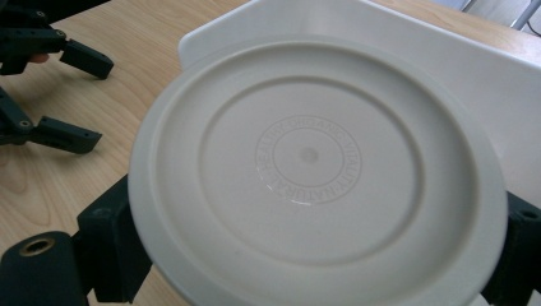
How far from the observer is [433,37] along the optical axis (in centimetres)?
18.2

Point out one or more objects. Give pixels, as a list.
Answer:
- round cream plate (313, 172)

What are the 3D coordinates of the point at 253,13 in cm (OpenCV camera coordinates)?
(-1.2, -9.9, 19.6)

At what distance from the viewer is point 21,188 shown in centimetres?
21.0

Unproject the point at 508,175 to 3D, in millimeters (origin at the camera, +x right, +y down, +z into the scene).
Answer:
(168, 16, 194)

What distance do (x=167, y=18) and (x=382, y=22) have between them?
274 millimetres

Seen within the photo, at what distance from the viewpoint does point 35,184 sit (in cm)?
21.2

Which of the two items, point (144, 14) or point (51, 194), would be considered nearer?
point (51, 194)

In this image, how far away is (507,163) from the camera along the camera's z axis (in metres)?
0.190

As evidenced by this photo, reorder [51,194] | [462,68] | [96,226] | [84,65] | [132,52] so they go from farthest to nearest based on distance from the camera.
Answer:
[132,52], [84,65], [51,194], [462,68], [96,226]

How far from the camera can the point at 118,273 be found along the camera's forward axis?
2.57 inches

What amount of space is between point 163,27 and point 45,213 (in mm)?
247

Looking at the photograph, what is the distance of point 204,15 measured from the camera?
0.356 meters

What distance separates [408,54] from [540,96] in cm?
7.8

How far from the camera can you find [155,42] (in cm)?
32.2

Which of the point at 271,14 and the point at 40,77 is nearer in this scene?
the point at 271,14

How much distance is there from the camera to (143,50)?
1.031ft

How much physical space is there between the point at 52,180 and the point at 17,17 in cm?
14.3
